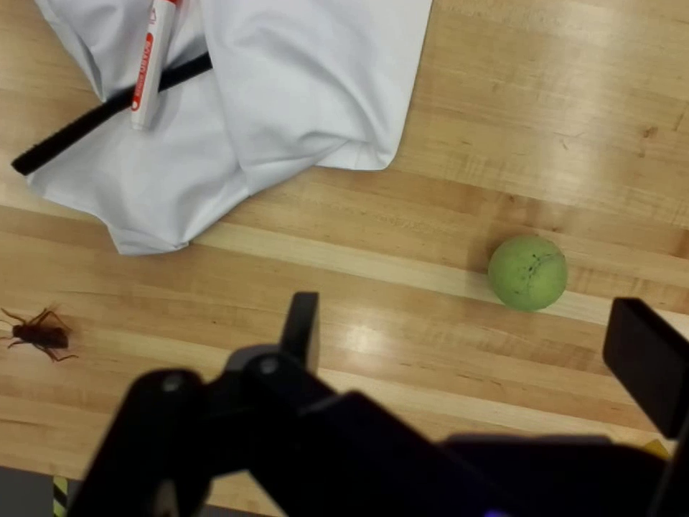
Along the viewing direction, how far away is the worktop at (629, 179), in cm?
I'd say 44.5 centimeters.
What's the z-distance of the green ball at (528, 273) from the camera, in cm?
It's about 41.9 centimeters away.
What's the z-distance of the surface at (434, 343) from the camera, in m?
0.511 meters or so.
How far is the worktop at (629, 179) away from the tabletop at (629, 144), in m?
It's about 0.030 meters.
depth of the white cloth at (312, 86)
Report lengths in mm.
About 410 millimeters from the camera.
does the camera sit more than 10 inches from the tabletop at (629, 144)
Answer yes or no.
Yes.
